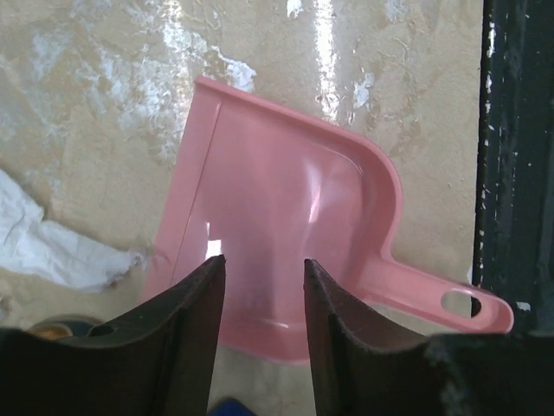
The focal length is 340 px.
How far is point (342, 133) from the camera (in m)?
0.181
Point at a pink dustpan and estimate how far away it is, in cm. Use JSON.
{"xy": [275, 188], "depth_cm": 20.2}
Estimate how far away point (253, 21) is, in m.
0.179
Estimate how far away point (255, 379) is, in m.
0.232
